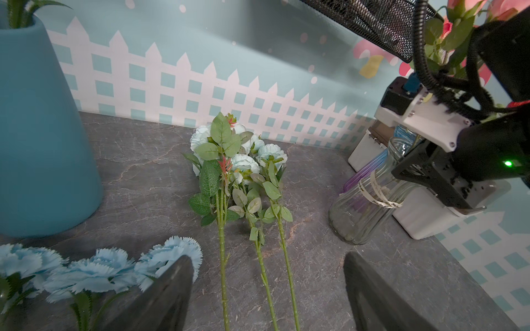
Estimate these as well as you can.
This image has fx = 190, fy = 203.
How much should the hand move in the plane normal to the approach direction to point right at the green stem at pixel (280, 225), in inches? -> right by 0.9, then down by 6.2
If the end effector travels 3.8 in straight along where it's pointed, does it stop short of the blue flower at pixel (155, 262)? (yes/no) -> No.
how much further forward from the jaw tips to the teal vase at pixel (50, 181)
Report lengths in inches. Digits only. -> 3.9
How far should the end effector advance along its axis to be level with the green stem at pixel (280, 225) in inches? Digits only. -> 7.1
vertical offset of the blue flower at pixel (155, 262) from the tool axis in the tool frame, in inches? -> down by 3.9
